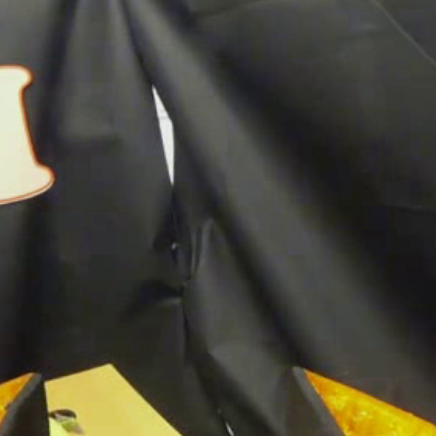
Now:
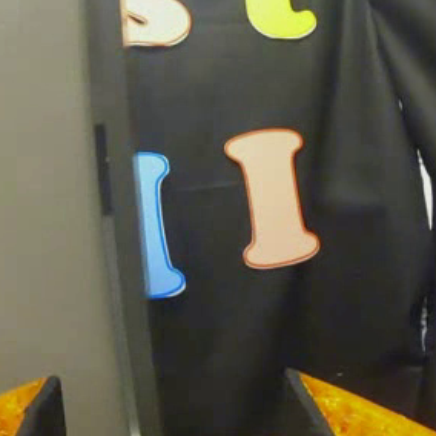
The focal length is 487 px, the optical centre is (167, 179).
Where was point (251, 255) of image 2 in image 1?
out of view
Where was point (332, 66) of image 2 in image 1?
[69, 5]
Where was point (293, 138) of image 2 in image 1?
[21, 74]
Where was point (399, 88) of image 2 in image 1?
[133, 23]
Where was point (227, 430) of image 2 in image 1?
out of view
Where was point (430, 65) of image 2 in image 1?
out of view
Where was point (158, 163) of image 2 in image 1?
out of view
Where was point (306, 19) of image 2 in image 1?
out of view
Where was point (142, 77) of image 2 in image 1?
out of view
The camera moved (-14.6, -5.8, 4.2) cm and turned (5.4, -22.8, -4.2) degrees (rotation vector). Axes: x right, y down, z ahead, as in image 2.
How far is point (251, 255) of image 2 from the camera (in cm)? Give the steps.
Same point in image 1: out of view, so can't triangulate
Depth ~ 90.6 cm
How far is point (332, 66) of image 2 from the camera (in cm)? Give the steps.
Same point in image 1: (69, 5)
Lens distortion: too large to triangulate
Depth ~ 103.5 cm
